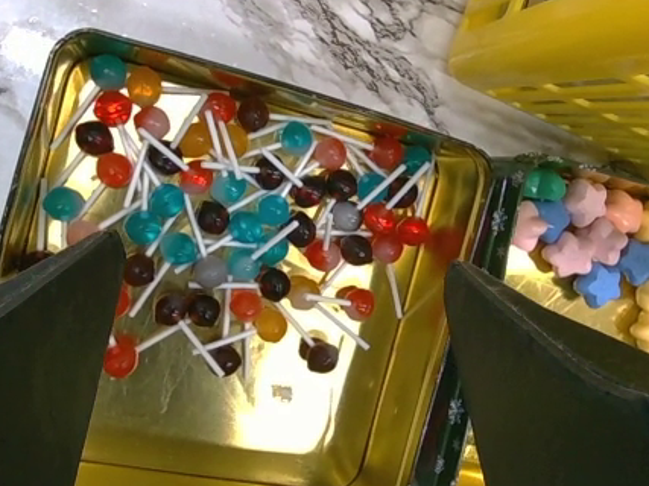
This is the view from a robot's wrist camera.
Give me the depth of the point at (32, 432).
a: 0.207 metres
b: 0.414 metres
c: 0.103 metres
c: 0.103 metres
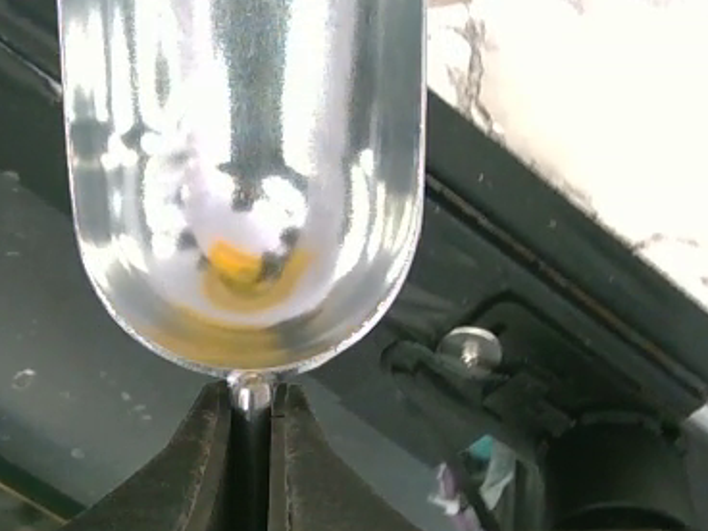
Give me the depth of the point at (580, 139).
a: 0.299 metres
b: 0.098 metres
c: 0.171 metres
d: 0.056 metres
a: 0.299 metres
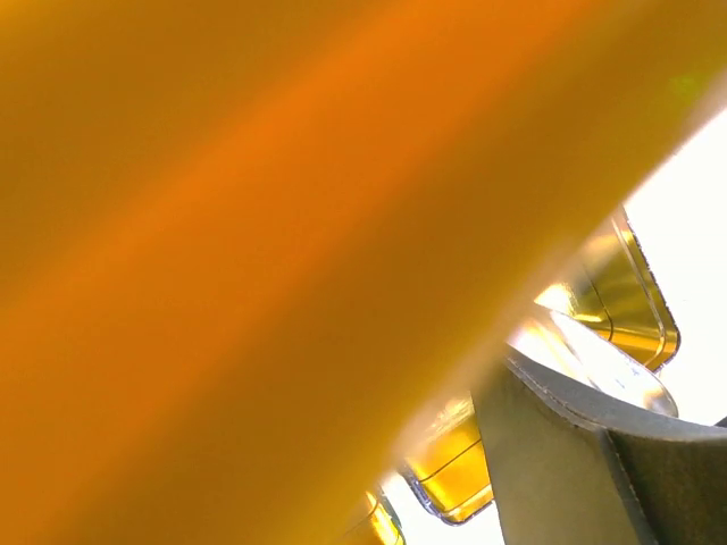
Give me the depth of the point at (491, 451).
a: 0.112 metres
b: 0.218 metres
a: 0.112 metres
